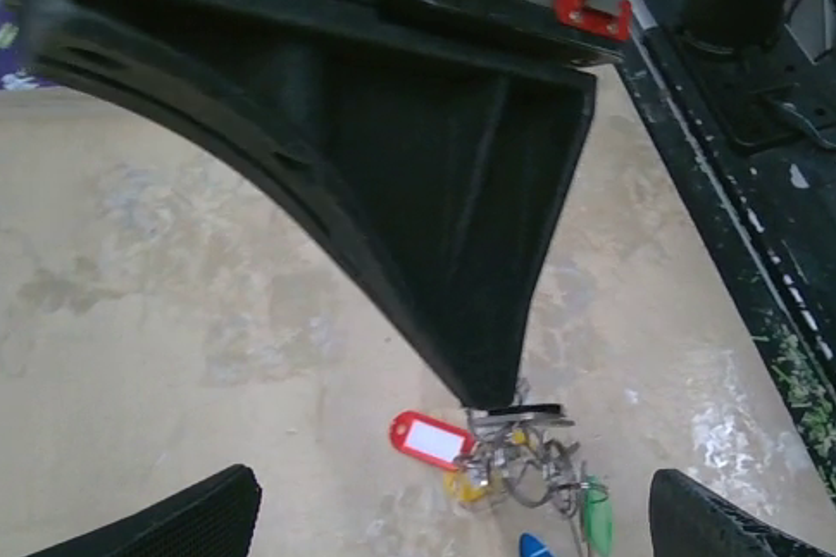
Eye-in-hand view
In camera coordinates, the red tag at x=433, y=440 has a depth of 34.5 cm.
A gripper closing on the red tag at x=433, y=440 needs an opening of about 2.2 cm.
